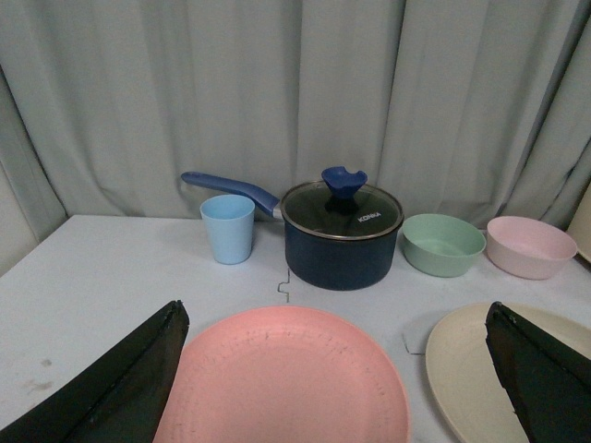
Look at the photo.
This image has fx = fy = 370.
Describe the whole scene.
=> Several pieces of kitchenware sit on a white table in front of a pale grey curtain. Two plates are nearest the camera, with a cup, a covered pot and two small bowls in a row behind them. Dark gripper fingers show at the lower left and right.
Guess how far the spot at [227, 279] is from the lens. (in inches)
=> From the viewpoint of this photo, the spot at [227, 279] is 20.7 in away.
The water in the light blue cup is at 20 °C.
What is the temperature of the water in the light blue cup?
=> 20 °C
Say the depth of the pink plate @ [286, 378]. (in inches)
=> Seen from the camera, the pink plate @ [286, 378] lies at a depth of 14.8 in.
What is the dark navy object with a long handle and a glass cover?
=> A saucepan with a lid
Distance between the spot at [399, 173] and the pink plate @ [286, 378] please
(in inches)
=> The straight-line distance between the spot at [399, 173] and the pink plate @ [286, 378] is 13.9 in.
